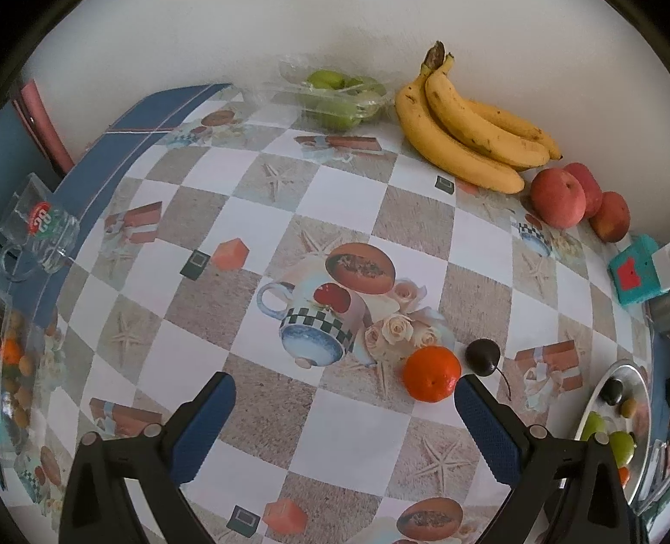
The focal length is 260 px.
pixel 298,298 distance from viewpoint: 0.19 m
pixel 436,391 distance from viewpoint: 0.14 m
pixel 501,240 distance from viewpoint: 0.22 m
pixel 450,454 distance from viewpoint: 0.14 m
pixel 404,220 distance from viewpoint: 0.22 m
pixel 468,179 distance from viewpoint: 0.24 m
